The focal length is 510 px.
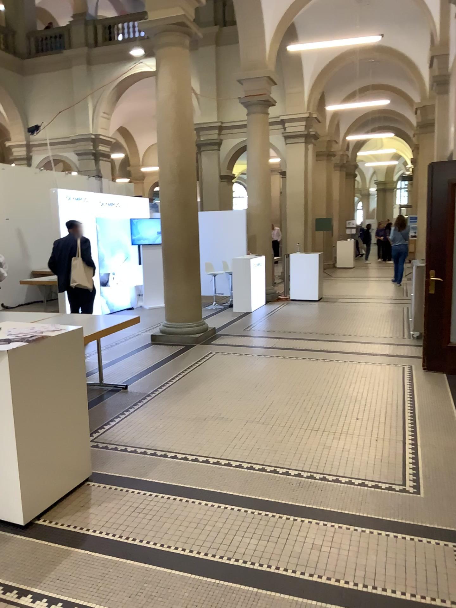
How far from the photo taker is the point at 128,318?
4.85m

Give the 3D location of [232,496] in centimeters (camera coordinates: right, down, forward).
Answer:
(2, 115, 299)

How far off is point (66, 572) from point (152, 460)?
1133 mm

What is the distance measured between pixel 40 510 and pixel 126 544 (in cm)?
62

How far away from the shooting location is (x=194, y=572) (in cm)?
235

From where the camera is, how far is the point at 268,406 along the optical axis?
4.44 m

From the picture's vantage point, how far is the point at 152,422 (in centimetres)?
414

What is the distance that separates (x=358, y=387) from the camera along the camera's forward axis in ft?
15.8

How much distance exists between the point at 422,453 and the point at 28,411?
8.40 feet

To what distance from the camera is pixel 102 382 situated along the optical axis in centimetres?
496

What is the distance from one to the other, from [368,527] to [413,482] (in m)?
0.62

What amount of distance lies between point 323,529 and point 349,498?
1.20 ft

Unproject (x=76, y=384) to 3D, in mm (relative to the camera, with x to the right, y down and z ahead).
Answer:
(-931, 502, 3078)

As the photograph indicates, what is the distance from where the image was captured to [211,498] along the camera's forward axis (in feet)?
9.74

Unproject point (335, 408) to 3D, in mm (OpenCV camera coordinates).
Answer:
(905, 908, 4320)

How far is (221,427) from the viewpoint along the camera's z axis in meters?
4.02

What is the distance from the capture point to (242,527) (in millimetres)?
2680
